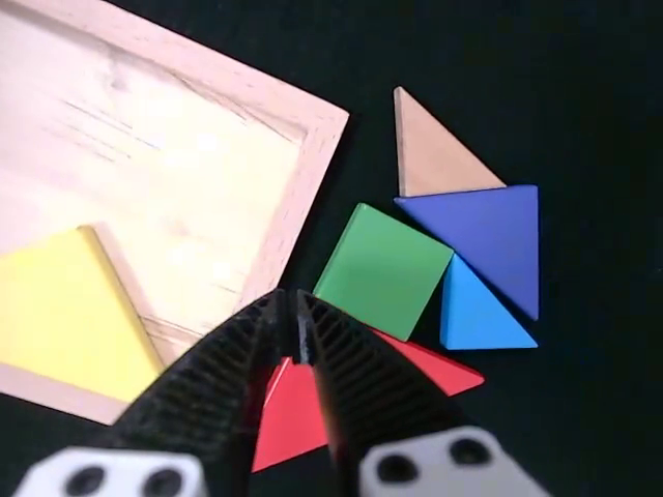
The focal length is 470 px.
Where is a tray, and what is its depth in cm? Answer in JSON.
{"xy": [308, 196], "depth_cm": 15.5}
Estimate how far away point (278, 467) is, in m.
0.17
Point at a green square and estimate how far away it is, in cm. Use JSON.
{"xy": [383, 271], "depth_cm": 16.0}
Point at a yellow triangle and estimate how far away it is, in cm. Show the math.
Location: (62, 316)
Edge pixels: (23, 249), (96, 393)
Apparent size = √((96 − 23)² + (393 − 249)²) = 161 px
Actual size ≈ 5.1 cm
Depth = focal length × actual size ÷ apparent size = 470 × 5.1 ÷ 161 = 14.9 cm
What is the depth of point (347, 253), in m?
0.16
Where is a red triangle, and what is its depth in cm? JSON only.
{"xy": [285, 419], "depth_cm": 16.2}
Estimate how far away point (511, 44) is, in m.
0.16
